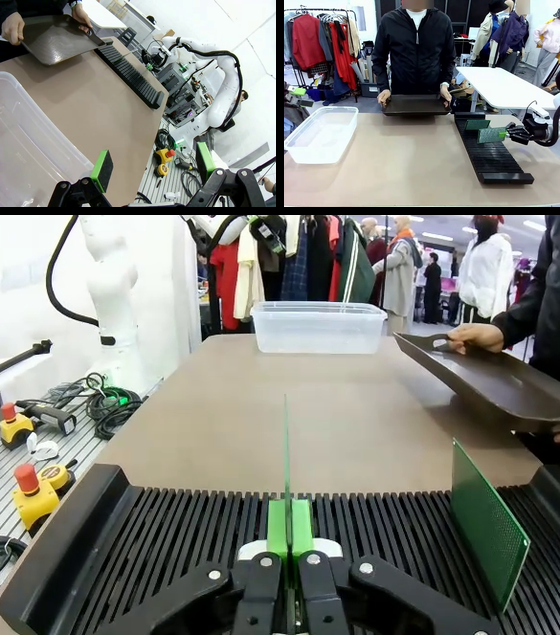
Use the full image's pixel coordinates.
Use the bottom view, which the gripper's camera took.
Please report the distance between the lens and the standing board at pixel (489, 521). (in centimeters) 19.9
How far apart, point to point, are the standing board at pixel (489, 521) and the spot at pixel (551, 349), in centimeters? 48.5
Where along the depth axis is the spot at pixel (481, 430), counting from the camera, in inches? 17.5
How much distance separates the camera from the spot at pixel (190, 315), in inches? 83.3
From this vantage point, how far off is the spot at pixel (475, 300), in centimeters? 197.2
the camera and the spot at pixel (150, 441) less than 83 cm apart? yes
